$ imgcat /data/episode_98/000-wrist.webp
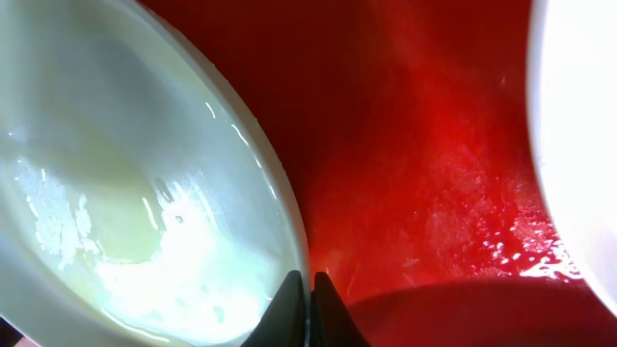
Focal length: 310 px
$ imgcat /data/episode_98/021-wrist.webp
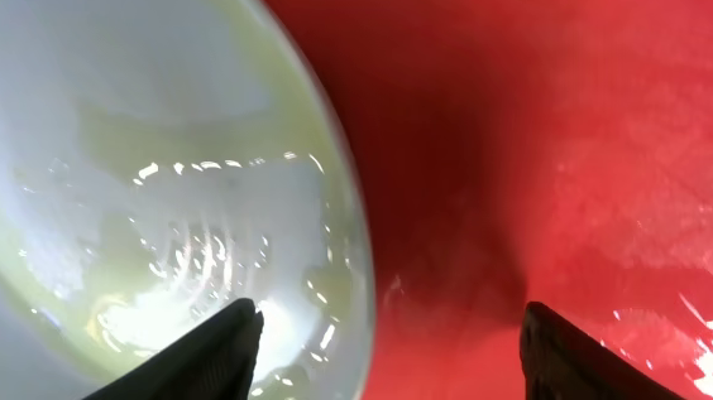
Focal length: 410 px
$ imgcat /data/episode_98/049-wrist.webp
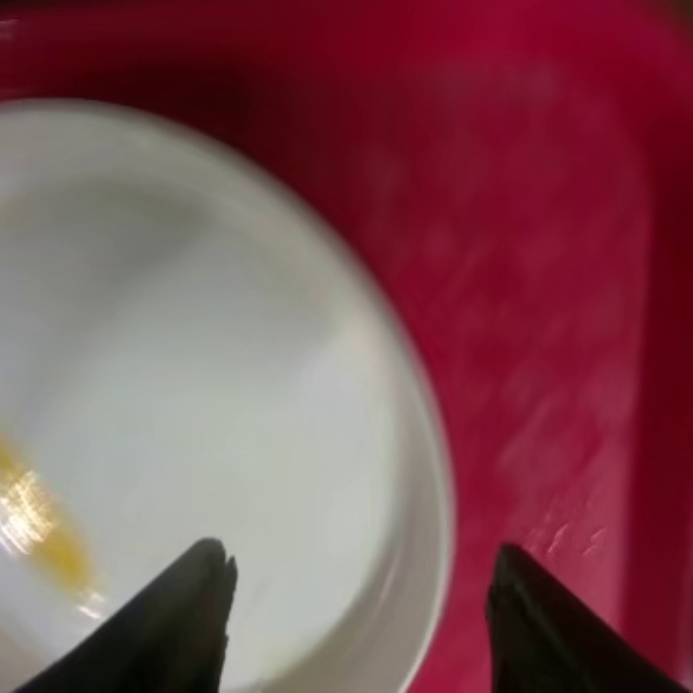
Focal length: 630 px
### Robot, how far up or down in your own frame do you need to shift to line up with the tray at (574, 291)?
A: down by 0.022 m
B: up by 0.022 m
B

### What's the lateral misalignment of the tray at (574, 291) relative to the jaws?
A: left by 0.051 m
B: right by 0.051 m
B

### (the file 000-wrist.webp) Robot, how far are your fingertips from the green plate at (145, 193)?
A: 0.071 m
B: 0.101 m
A

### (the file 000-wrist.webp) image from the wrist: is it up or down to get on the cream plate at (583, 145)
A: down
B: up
B

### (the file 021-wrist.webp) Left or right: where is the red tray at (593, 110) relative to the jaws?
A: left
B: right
B

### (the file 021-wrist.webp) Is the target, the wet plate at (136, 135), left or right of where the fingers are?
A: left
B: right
A

